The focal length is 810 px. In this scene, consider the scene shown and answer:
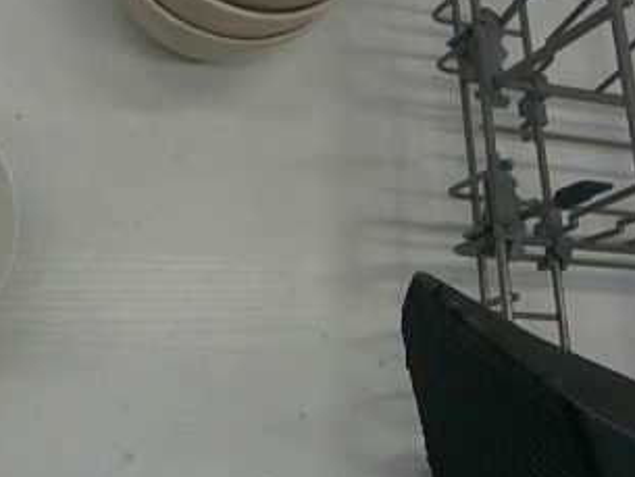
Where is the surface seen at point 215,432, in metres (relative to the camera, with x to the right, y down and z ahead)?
(-0.047, 0.088, 0.373)

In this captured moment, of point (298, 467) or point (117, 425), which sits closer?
point (117, 425)

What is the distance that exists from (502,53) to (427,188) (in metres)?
0.09

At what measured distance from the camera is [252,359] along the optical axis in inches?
15.29

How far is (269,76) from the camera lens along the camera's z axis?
1.400 ft

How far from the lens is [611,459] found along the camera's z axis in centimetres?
8.3

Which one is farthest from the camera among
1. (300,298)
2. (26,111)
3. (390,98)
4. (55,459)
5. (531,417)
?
(390,98)

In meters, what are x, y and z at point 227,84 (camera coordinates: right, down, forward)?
(-0.046, -0.080, 0.416)

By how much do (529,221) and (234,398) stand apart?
189 mm

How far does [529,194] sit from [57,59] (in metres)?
0.26

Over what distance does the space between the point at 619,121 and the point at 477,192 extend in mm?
147

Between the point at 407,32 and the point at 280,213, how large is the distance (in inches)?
5.46

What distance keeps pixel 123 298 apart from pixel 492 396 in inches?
11.01

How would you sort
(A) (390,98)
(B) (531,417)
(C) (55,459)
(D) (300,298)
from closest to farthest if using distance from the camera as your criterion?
(B) (531,417), (C) (55,459), (D) (300,298), (A) (390,98)

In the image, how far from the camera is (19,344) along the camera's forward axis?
34.4cm

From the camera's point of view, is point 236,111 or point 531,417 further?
point 236,111

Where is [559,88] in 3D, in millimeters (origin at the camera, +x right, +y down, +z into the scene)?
(132, -84, 470)

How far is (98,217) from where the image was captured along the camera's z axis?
0.37 metres

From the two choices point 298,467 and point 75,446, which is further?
point 298,467

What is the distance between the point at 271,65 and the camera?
1.406 ft

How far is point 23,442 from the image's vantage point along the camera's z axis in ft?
1.10

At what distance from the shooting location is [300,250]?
411mm

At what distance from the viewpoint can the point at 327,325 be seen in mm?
409
